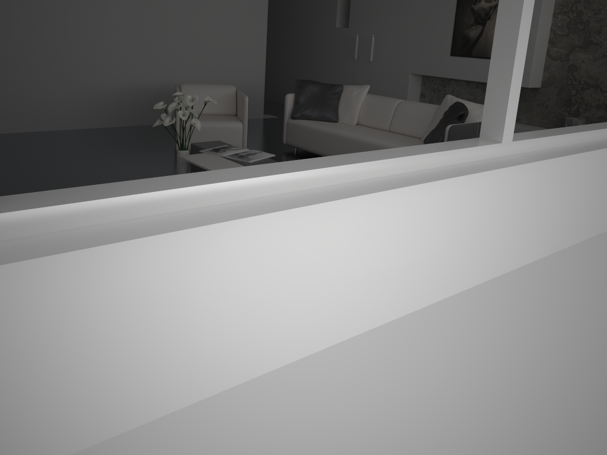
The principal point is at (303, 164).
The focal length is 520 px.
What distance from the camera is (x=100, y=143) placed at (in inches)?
233

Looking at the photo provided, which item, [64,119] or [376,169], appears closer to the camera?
[376,169]

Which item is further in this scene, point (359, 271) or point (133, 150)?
point (133, 150)

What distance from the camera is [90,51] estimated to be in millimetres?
6493

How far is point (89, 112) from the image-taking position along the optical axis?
21.8 ft

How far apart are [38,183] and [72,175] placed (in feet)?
1.09

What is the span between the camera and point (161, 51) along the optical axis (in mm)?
7049

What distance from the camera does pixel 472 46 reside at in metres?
6.81

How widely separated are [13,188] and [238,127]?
7.28 feet

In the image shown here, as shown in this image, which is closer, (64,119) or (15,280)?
(15,280)

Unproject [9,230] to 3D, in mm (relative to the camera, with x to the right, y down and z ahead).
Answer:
(-612, 136, 1087)

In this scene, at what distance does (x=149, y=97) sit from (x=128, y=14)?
1.10 metres

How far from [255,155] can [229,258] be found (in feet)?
8.29

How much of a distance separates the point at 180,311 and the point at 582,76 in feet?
19.1

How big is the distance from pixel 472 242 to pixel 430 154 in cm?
113

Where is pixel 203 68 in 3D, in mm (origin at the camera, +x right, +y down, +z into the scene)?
(-1441, -1384, 7484)

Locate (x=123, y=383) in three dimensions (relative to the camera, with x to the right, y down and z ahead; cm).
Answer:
(-59, 71, 170)

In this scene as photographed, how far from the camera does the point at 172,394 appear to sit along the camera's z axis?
1830 mm

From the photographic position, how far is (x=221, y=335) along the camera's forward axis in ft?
6.25

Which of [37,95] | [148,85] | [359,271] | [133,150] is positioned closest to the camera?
[359,271]

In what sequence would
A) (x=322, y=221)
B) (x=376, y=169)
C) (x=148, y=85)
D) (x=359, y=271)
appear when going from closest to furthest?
(x=376, y=169), (x=322, y=221), (x=359, y=271), (x=148, y=85)

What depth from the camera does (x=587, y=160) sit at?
351 centimetres

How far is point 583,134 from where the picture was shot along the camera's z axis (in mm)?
2664
